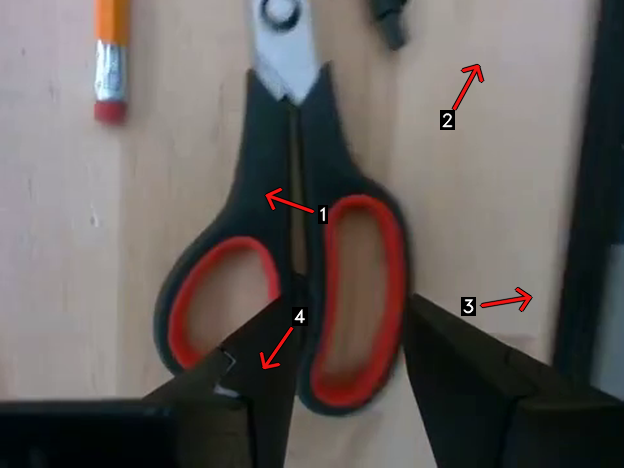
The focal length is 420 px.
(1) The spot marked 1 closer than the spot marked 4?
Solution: No
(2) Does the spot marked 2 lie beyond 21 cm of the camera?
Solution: No
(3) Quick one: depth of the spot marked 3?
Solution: 14.1 cm
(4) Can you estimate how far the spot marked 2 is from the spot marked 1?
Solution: 7.6 cm
